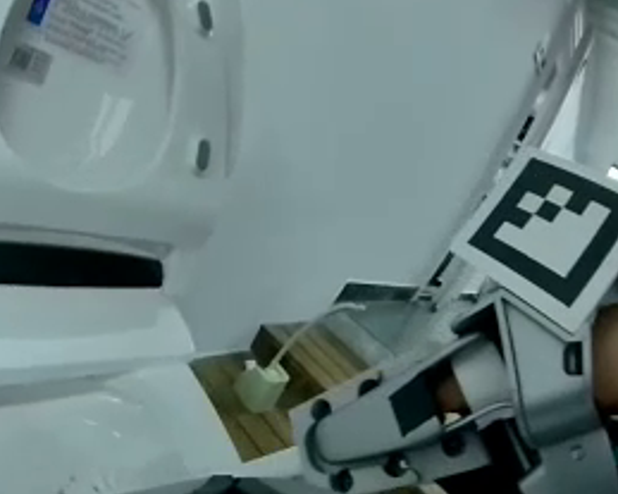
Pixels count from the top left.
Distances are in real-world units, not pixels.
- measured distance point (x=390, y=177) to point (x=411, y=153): 0.12 m
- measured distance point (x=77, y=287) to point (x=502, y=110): 1.86 m
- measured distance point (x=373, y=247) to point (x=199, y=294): 0.74 m
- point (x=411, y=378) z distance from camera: 0.16 m
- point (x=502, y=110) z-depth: 1.63 m
